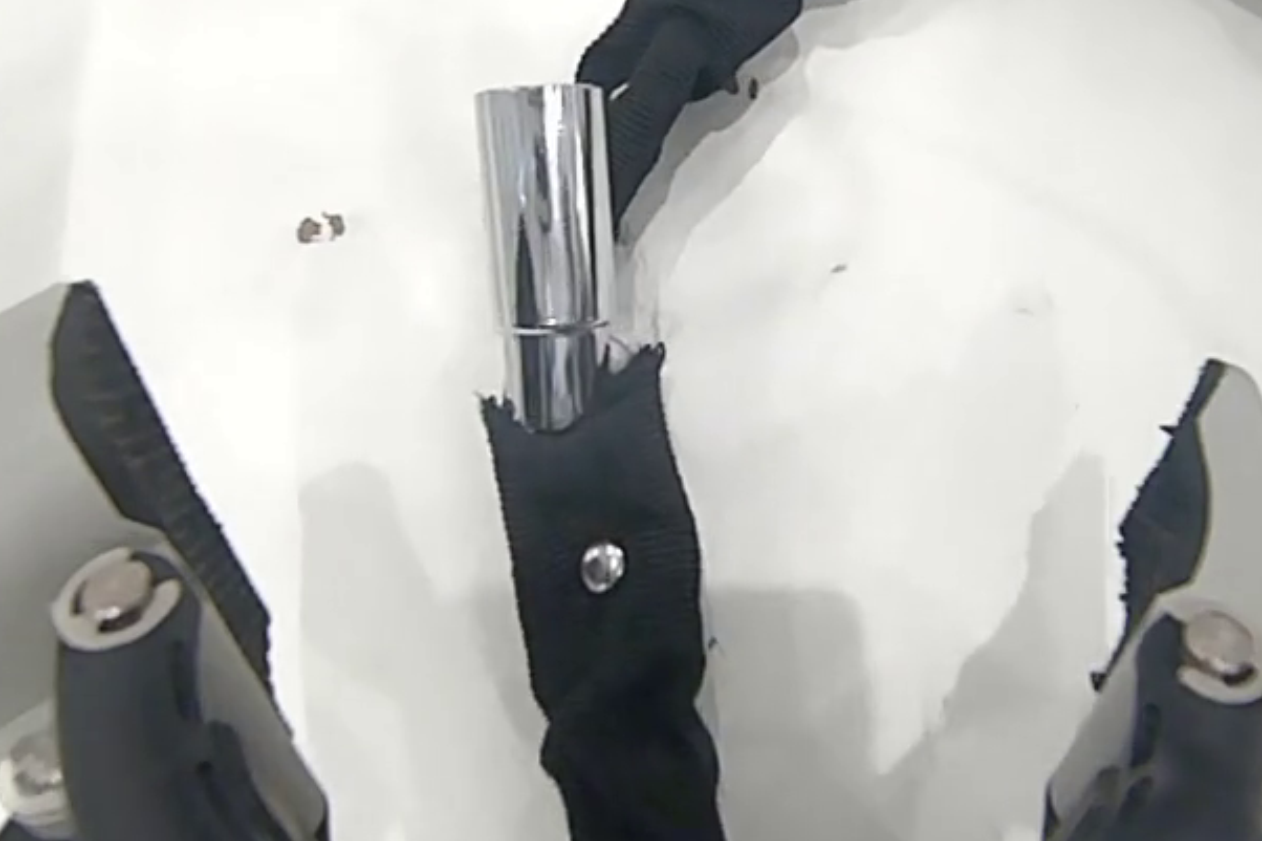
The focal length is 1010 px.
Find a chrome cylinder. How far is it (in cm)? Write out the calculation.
Location: (541, 238)
Opposite edges: (538, 85), (567, 425)
Size in the image = √((567 - 538)² + (425 - 85)²) = 341 px
Physical size ≈ 4.9 cm
Depth = focal length · physical size / size in the image = 1010 · 4.9 / 341 = 14.5 cm
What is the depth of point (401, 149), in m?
0.190
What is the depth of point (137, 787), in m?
0.071
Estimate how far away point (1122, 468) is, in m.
0.154
